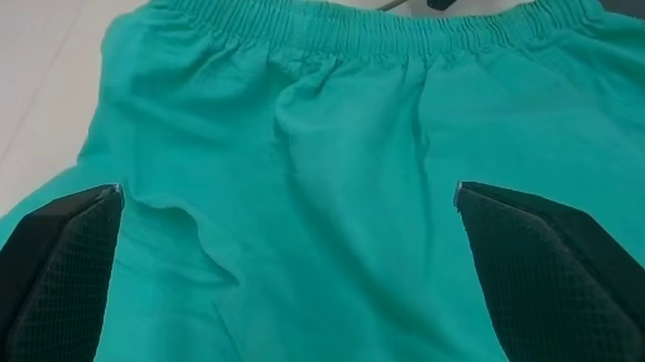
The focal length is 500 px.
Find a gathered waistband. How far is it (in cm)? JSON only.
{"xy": [234, 8], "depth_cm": 26.3}
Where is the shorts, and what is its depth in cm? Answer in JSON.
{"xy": [290, 141], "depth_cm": 23.4}
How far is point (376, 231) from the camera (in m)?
0.196
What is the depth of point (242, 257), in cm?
21.0
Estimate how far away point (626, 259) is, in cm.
6.8
